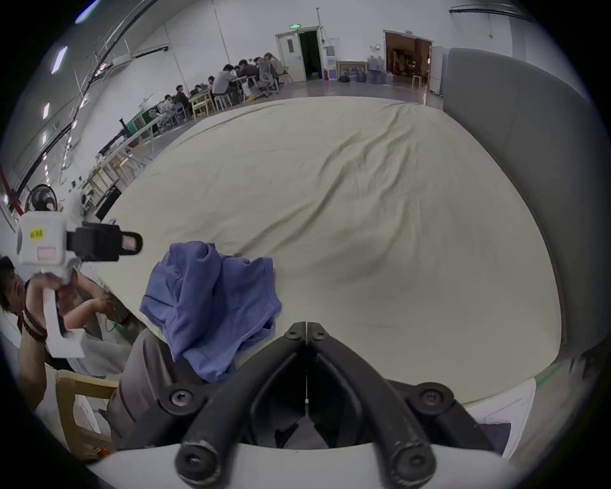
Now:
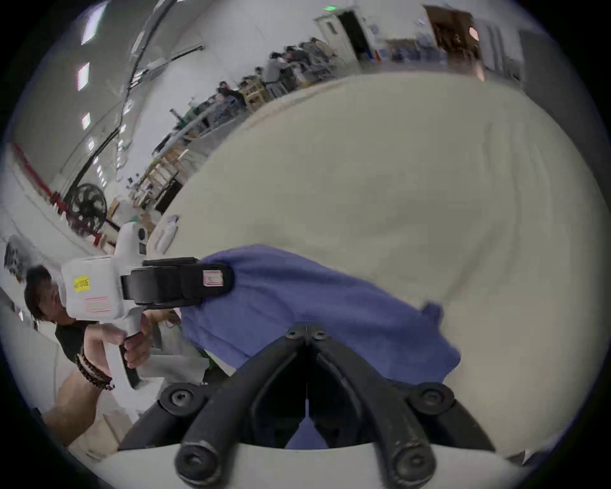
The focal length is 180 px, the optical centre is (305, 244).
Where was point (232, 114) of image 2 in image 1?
[178, 121]
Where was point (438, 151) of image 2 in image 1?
[285, 163]
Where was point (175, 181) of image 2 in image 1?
[115, 188]
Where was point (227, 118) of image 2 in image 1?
[172, 125]
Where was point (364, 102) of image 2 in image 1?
[262, 127]
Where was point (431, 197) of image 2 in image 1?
[260, 196]
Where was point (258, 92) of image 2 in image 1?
[205, 102]
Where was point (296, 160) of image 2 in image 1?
[196, 176]
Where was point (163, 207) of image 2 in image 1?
[102, 214]
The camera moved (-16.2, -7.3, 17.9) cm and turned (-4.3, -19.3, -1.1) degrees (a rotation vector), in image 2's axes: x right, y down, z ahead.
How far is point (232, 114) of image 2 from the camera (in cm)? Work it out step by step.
Match in image 1: (178, 121)
Lens distortion: too large to triangulate
Estimated depth ≈ 473.2 cm
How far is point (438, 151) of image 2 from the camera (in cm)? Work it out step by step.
Match in image 1: (285, 163)
Lens distortion: too large to triangulate
Estimated depth ≈ 26.8 cm
